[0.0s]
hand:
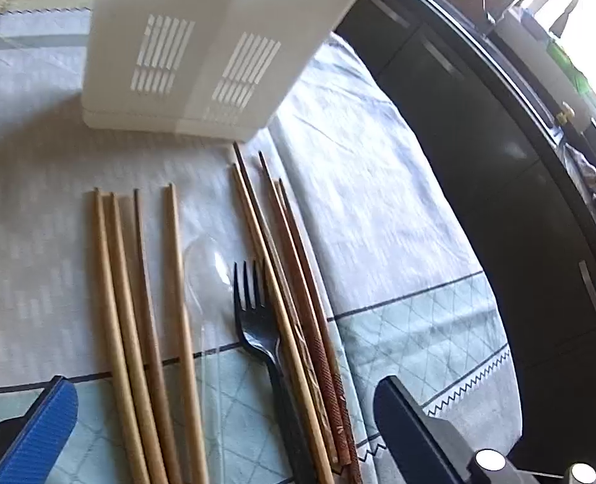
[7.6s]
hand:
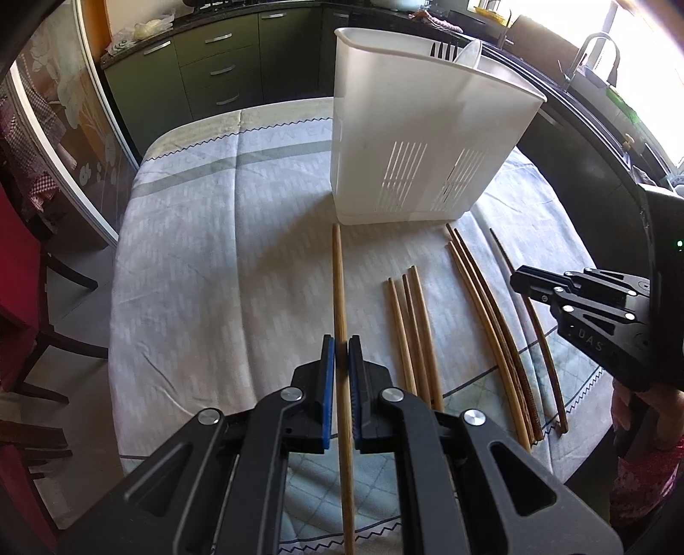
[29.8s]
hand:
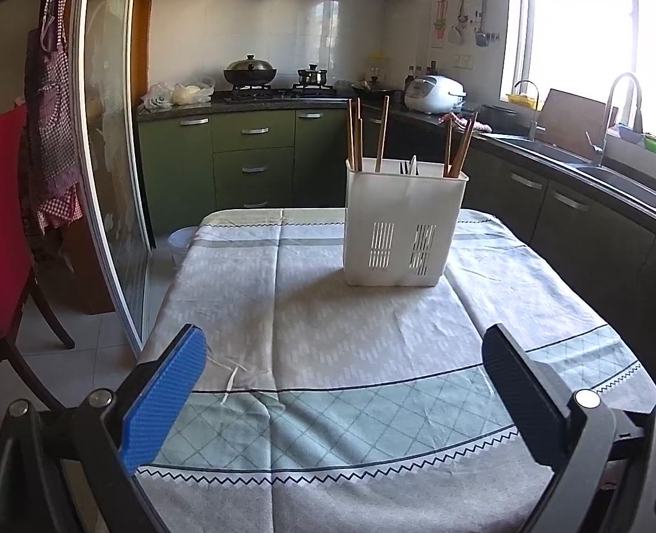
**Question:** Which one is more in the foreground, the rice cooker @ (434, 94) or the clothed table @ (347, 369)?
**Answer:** Of the rice cooker @ (434, 94) and the clothed table @ (347, 369), nearest the camera position is the clothed table.

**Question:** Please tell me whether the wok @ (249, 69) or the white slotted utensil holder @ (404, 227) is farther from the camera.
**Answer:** Of the wok @ (249, 69) and the white slotted utensil holder @ (404, 227), the more remote from the camera is the wok.

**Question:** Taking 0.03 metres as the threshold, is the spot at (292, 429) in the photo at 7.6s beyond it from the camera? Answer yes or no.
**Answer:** yes

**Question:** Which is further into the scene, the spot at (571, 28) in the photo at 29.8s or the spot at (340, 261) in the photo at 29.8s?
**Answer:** Between the spot at (571, 28) in the photo at 29.8s and the spot at (340, 261) in the photo at 29.8s, the more distant from the lens is the spot at (571, 28) in the photo at 29.8s.

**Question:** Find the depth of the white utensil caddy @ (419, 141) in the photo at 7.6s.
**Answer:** Along the camera's viewing axis, the white utensil caddy @ (419, 141) in the photo at 7.6s is 0.148 metres out.

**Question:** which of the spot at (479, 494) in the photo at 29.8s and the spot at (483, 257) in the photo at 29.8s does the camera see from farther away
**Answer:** Out of the spot at (479, 494) in the photo at 29.8s and the spot at (483, 257) in the photo at 29.8s, the one further from the camera is the spot at (483, 257) in the photo at 29.8s.

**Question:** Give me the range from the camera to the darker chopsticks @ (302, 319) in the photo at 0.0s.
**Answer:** The camera depth at the darker chopsticks @ (302, 319) in the photo at 0.0s is 0.238 metres.

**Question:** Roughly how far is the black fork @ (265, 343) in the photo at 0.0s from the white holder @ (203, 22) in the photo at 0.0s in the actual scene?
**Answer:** The black fork @ (265, 343) in the photo at 0.0s and the white holder @ (203, 22) in the photo at 0.0s are 0.185 metres apart.

